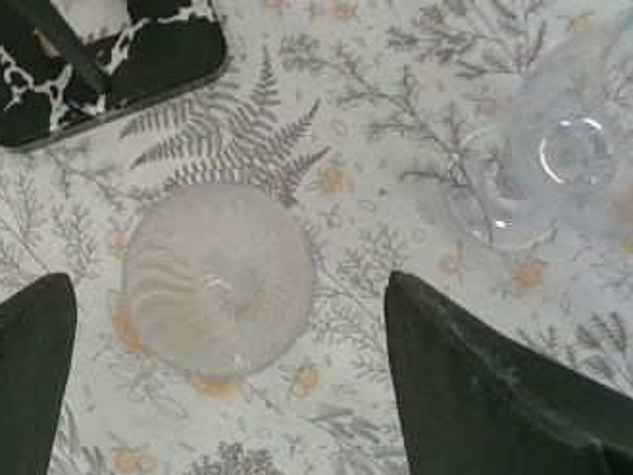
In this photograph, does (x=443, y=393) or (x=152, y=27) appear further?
(x=152, y=27)

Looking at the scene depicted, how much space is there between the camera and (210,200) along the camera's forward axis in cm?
41.2

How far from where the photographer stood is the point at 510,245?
1.372 feet

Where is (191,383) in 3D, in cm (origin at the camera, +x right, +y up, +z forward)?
(-6.8, -7.8, 40.7)

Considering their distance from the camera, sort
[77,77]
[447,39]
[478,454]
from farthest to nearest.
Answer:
[447,39] → [77,77] → [478,454]

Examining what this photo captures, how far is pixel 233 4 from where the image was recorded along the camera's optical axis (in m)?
0.42

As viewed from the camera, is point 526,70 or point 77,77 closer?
point 77,77

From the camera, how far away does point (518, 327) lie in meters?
0.42

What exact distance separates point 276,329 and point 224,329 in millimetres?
28

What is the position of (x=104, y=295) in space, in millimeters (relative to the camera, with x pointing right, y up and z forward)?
(-116, -32, 408)

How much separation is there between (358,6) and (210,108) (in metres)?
0.10

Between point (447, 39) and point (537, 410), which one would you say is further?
point (447, 39)

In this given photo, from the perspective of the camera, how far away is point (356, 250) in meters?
0.41

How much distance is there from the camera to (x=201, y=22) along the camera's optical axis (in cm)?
40.0

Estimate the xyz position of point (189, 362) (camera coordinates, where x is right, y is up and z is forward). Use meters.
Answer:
(-0.068, -0.067, 0.405)

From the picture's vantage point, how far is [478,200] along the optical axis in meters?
0.42

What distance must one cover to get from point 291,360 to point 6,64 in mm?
224

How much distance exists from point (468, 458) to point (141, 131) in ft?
1.14

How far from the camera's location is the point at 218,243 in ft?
1.35

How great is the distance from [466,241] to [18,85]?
25.8cm

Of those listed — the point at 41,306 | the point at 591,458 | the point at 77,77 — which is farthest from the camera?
the point at 77,77

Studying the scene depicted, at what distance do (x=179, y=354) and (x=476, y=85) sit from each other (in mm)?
219

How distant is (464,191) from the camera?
1.376ft
